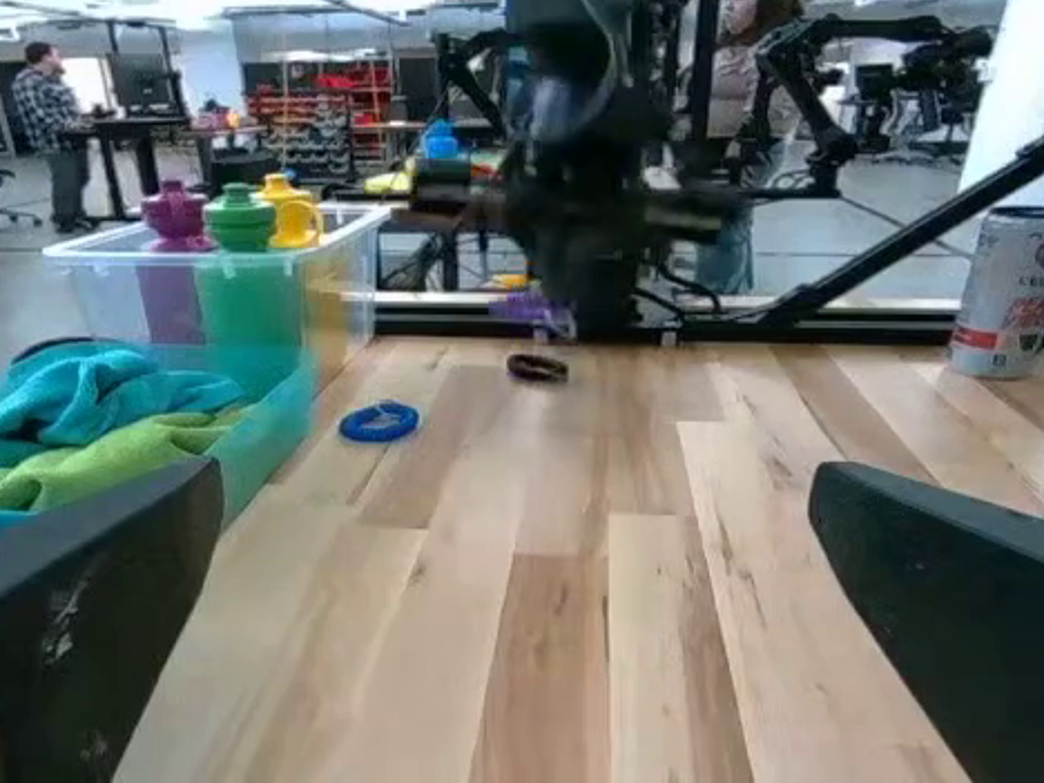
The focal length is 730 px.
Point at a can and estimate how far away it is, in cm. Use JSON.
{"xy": [1027, 244], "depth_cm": 61.7}
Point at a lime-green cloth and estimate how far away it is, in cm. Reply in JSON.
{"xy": [61, 474], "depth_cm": 39.8}
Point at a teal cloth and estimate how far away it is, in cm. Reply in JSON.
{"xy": [85, 389], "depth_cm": 45.2}
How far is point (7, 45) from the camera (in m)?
4.136
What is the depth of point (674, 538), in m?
0.428
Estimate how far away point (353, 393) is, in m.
0.656
